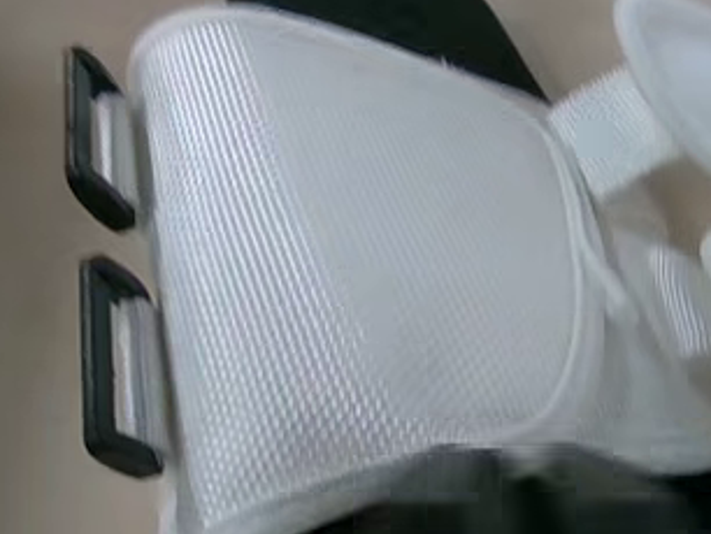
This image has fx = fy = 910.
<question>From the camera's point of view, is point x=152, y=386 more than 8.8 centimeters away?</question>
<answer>yes</answer>
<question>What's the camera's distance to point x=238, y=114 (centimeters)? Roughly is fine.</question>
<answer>15</answer>
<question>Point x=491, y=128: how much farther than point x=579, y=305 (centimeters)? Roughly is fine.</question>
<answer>3</answer>
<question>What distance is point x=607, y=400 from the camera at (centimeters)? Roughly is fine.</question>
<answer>12</answer>
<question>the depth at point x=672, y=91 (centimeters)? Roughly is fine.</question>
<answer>16</answer>
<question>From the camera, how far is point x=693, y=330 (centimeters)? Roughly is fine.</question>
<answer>14</answer>
